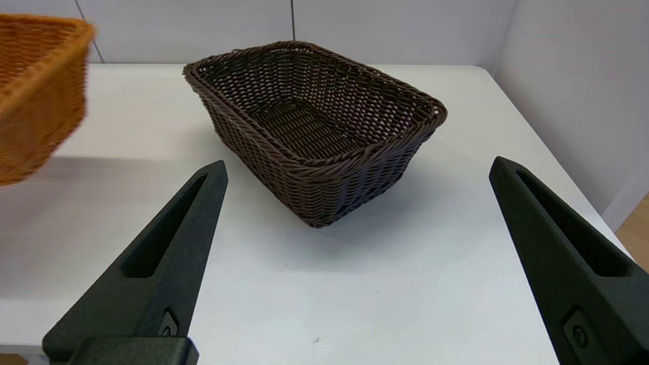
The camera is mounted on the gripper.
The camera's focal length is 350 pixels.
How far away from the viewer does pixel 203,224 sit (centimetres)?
About 9.9 cm.
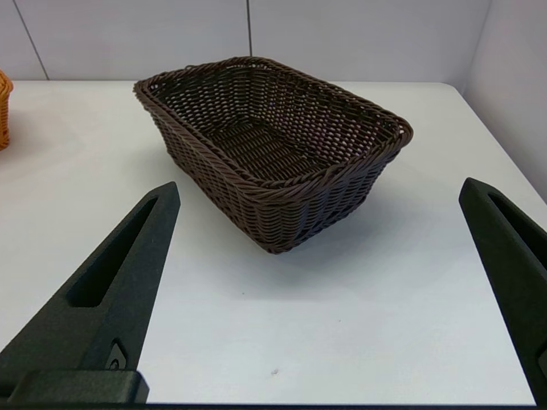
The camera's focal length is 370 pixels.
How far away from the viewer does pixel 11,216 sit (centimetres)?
About 41.9 cm.
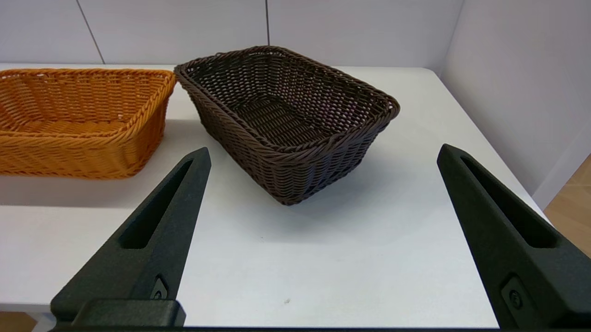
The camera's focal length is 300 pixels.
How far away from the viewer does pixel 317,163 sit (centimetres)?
About 31.3 cm.
